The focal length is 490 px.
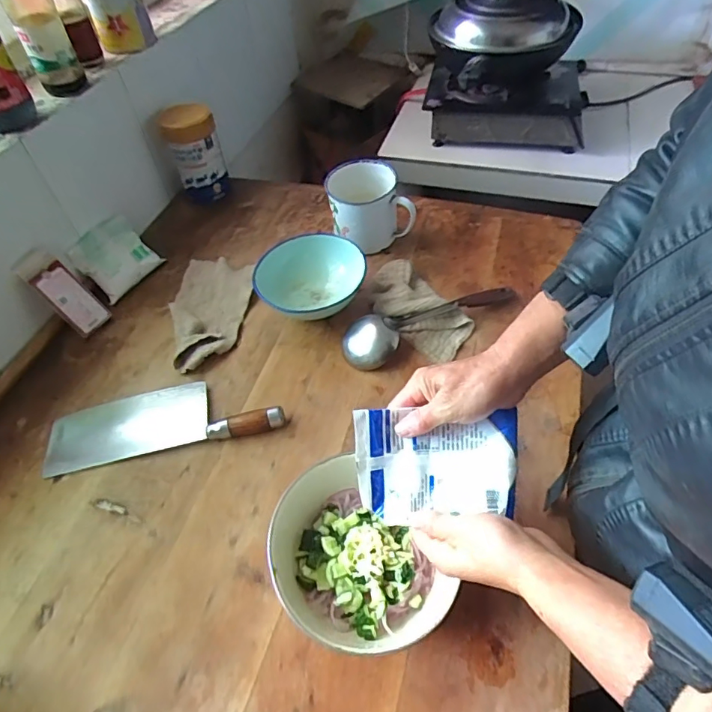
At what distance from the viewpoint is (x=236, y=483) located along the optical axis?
2.143 ft

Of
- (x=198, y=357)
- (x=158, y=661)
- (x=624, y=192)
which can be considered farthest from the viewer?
(x=198, y=357)

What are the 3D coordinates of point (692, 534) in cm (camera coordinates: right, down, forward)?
(15.9, 8.4, 23.0)

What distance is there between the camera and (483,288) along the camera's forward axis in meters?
0.85

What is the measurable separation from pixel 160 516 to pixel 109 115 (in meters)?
0.78

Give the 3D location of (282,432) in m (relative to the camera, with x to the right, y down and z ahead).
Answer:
(-0.105, 0.109, 0.694)

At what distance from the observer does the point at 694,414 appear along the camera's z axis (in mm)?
222

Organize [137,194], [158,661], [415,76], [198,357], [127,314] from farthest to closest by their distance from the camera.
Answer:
[415,76] → [137,194] → [127,314] → [198,357] → [158,661]

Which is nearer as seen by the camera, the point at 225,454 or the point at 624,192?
the point at 624,192

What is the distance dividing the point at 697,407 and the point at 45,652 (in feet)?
2.21

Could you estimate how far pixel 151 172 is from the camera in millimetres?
1038

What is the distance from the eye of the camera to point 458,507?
1.579ft

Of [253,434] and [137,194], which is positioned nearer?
[253,434]

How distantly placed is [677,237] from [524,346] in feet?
0.65

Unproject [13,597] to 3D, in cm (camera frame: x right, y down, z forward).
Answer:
(-40.7, 28.7, 57.9)

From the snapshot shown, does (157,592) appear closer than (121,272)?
Yes

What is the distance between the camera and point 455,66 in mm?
1218

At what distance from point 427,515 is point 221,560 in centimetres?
27.2

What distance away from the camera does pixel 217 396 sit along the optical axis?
75.5 centimetres

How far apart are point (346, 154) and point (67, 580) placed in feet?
5.09

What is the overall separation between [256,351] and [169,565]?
13.29 inches

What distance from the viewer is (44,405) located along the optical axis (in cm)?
76.5

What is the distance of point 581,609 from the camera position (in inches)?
13.58
